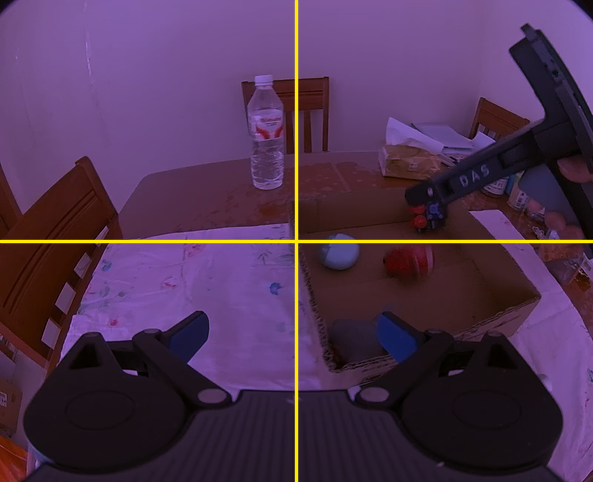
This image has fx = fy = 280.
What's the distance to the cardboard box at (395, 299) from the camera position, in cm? 30.3 cm
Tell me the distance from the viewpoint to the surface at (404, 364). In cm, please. 7.2 cm
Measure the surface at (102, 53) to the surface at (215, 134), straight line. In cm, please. 75.8 cm
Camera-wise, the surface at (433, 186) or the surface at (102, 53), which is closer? The surface at (433, 186)
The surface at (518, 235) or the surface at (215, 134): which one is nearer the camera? The surface at (518, 235)
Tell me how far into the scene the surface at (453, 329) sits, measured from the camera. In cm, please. 26.4 cm
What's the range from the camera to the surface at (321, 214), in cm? 38.8 cm
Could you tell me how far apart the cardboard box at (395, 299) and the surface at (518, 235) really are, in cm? 34.5 cm
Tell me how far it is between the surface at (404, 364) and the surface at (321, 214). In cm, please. 32.7 cm
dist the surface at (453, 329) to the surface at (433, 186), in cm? 18.1 cm
